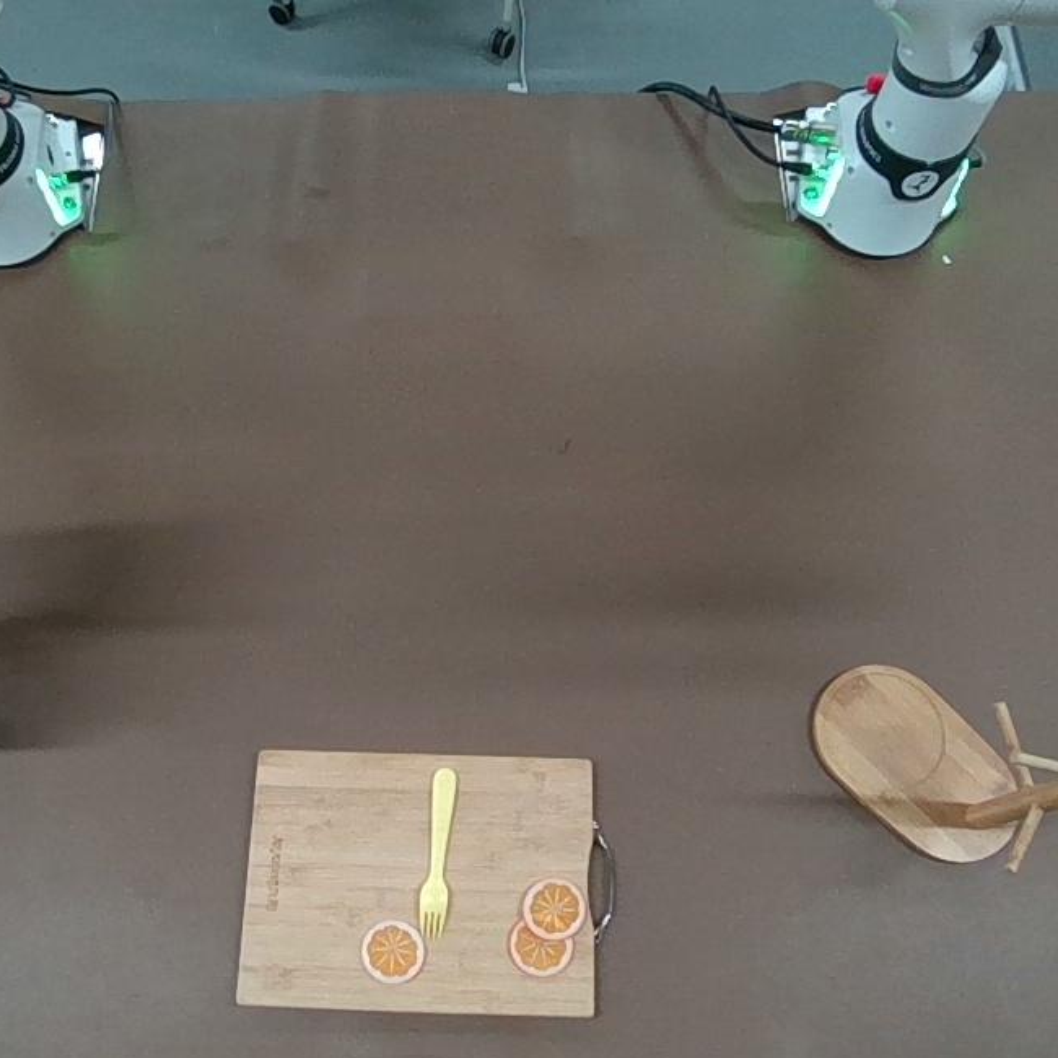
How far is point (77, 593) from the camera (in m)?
1.15
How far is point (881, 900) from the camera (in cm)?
101.8
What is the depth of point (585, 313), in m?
1.25
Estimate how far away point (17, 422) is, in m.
1.22
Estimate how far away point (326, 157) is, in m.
1.33
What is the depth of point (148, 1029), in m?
0.99
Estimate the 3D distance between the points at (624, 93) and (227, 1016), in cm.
117.7
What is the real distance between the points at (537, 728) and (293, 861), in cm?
27.3
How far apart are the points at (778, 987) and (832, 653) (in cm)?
33.4
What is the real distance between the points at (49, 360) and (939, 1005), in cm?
114.7
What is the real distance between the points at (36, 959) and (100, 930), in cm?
6.3
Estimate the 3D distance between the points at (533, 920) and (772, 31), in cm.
227.2
